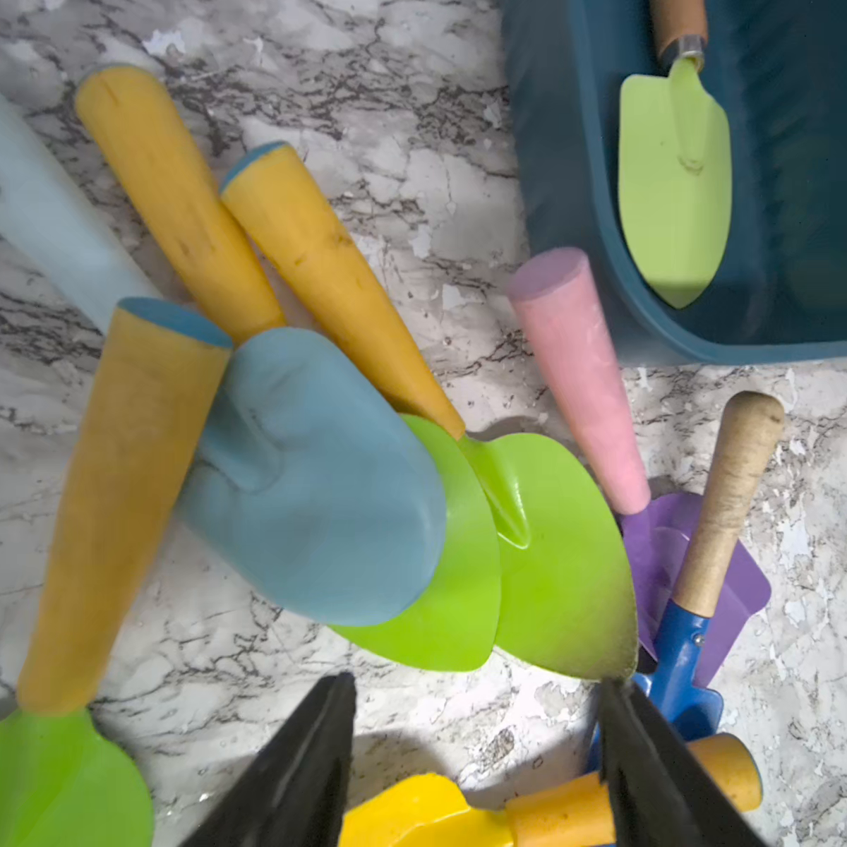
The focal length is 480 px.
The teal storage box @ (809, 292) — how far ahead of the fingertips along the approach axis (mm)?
165 mm.
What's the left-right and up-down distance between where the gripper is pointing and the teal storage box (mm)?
Right by 159 mm; up by 42 mm.
